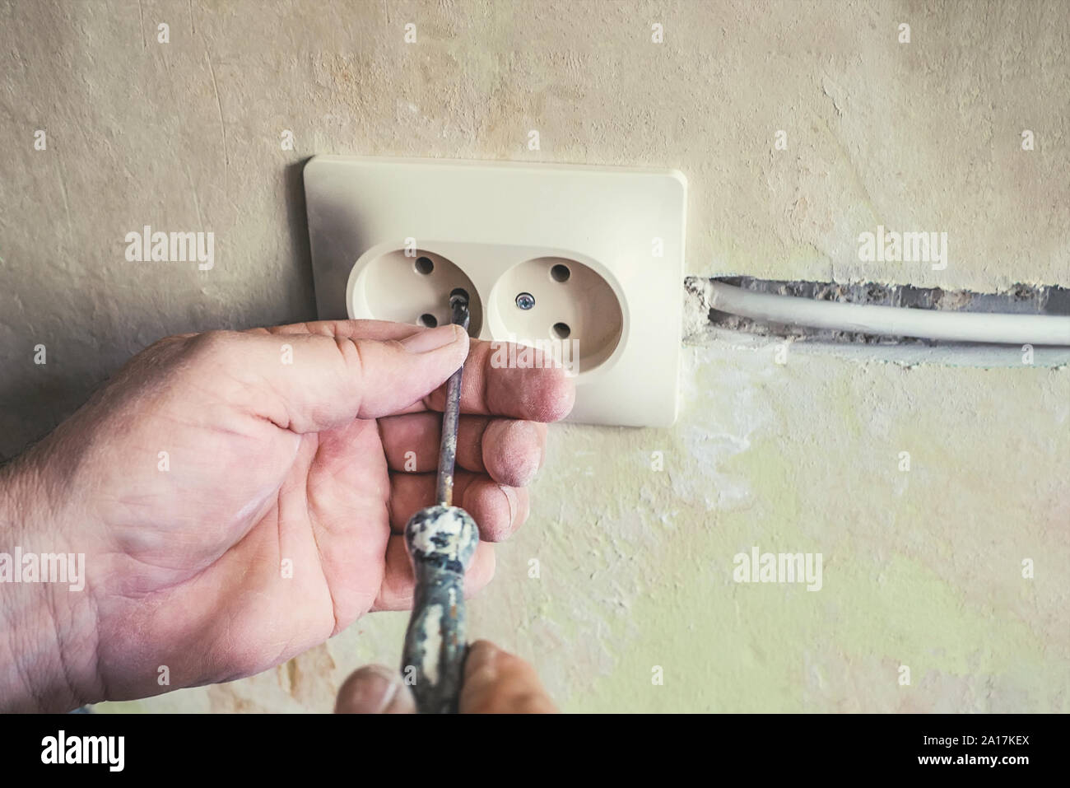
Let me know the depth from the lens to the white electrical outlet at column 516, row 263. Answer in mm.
386 millimetres
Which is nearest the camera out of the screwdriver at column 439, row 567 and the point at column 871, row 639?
the screwdriver at column 439, row 567
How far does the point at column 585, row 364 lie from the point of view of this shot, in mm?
405 millimetres
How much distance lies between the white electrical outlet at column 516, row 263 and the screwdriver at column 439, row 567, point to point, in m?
0.103 metres
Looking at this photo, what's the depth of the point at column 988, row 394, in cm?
40.3 centimetres
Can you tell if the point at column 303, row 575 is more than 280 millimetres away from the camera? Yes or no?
yes
